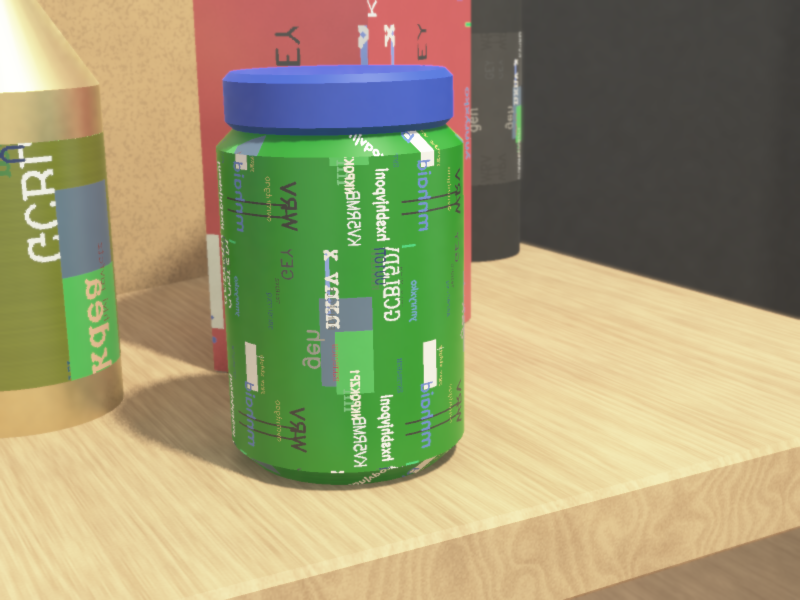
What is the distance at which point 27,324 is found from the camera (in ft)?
1.133

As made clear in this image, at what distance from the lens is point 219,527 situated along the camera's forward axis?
11.28 inches

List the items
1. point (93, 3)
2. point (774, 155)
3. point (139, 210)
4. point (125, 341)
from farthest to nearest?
point (774, 155), point (139, 210), point (93, 3), point (125, 341)

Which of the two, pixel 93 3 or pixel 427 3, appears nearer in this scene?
pixel 427 3

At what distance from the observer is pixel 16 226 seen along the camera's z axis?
338 mm

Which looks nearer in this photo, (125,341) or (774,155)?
(125,341)

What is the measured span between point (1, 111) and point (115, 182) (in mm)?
195

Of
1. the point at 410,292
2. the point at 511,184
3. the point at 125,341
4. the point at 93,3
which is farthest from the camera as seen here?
the point at 511,184

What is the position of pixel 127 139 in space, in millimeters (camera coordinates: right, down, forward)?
(-125, -74, 525)

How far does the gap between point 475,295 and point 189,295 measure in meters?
0.132

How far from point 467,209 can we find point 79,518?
0.223 m

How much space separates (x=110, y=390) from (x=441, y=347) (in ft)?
0.407

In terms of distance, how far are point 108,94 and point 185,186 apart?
0.197 feet

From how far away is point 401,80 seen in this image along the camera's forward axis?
0.942 ft

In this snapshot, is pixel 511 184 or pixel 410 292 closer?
pixel 410 292

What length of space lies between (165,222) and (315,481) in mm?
267

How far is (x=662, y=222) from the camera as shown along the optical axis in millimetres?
2995

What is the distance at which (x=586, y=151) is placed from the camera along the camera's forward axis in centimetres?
298.6

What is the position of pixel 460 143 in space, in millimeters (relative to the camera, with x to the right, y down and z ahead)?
(16, -42, 309)

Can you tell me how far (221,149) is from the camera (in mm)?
303

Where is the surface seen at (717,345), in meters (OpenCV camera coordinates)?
(0.121, 0.017, 0.435)

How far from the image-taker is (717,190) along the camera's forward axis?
116.17 inches

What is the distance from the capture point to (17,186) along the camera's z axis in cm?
33.6
